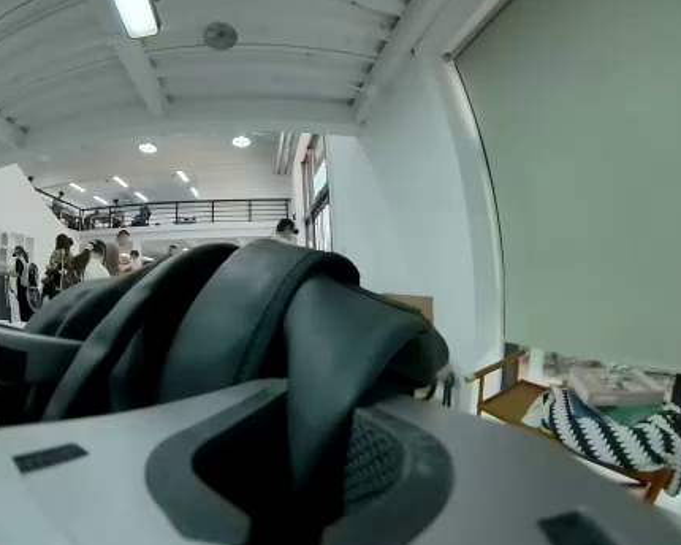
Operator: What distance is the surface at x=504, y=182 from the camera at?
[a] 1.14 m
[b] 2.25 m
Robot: [a]
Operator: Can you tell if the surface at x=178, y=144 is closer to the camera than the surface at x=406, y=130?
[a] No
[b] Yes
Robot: [a]
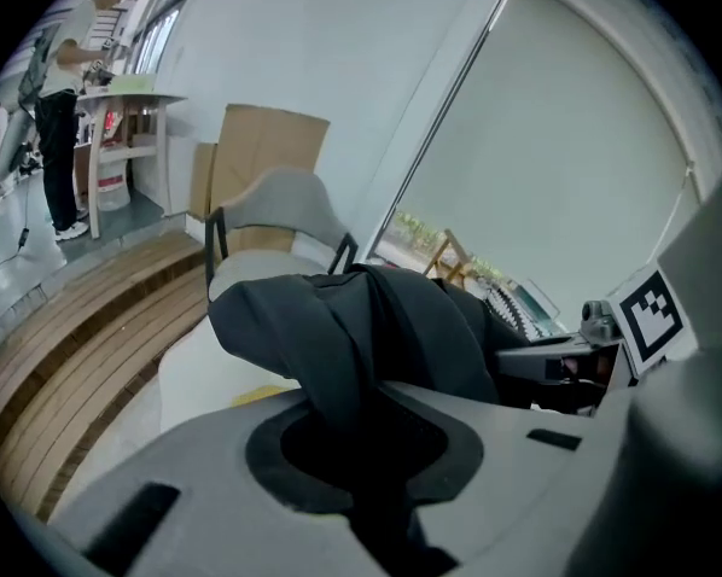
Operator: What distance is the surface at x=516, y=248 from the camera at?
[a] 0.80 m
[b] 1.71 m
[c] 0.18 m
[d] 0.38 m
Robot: [a]
